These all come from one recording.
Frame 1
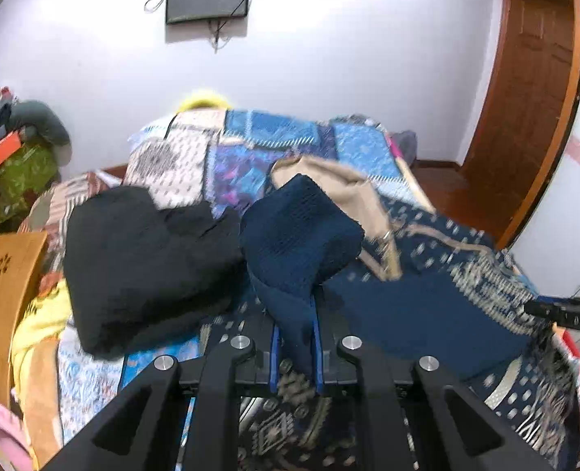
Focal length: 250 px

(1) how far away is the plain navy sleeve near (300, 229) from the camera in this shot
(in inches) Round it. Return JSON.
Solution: {"result_in": 4}
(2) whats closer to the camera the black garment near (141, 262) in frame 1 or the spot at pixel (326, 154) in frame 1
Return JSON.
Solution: {"result": "black garment near (141, 262) in frame 1"}
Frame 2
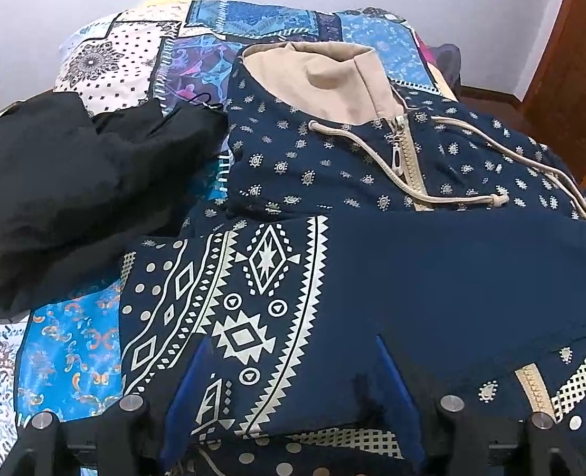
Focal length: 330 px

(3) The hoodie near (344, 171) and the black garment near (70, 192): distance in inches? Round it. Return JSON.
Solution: {"result_in": 8}
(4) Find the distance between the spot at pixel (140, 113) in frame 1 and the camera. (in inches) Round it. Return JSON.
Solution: {"result_in": 41}
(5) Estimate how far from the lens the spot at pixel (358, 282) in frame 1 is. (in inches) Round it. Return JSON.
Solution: {"result_in": 11}
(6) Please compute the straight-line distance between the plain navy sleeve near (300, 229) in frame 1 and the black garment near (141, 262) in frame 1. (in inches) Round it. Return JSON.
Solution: {"result_in": 9}
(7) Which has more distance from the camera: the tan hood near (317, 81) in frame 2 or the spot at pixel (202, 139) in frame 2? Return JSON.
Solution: {"result": "tan hood near (317, 81) in frame 2"}
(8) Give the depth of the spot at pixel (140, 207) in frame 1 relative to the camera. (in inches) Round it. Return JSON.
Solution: {"result_in": 13}
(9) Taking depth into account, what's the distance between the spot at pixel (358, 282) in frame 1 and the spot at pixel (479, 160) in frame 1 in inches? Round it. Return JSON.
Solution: {"result_in": 83}
